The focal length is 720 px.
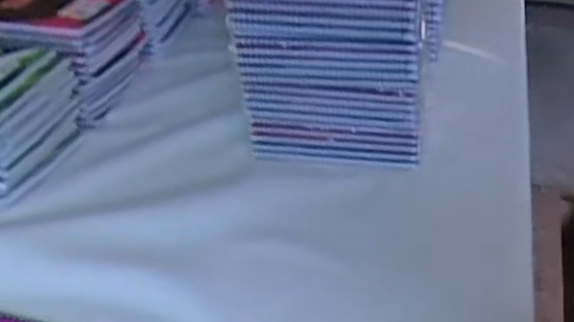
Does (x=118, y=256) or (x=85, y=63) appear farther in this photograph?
(x=85, y=63)

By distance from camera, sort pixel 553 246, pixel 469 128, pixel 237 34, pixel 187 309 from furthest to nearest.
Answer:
pixel 553 246 > pixel 469 128 > pixel 237 34 > pixel 187 309

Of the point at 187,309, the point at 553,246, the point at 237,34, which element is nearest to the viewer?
the point at 187,309

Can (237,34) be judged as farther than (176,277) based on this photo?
Yes

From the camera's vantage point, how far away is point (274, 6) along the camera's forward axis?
76.2 centimetres

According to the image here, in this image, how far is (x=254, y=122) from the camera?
840 mm

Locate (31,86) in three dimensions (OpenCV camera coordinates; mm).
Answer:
(-269, -79, 823)

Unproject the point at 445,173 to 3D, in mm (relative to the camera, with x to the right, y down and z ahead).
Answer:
(188, 15, 833)

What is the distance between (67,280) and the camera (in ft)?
2.324

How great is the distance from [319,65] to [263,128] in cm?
10.6

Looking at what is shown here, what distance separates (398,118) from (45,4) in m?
0.468

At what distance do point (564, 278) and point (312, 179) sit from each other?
0.910m

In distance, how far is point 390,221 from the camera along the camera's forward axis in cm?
78.1

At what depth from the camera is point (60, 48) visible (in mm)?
888

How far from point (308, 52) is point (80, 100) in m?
0.296

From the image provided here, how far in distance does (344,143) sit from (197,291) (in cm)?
25.4

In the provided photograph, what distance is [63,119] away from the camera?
87.5cm

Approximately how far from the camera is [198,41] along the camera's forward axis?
113.1cm

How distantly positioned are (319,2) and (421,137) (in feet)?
0.649

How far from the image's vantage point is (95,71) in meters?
0.932

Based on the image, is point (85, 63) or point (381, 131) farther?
point (85, 63)

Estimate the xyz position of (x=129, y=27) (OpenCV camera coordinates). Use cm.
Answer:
(-20.6, -17.8, 101.3)

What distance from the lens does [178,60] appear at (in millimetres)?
1089
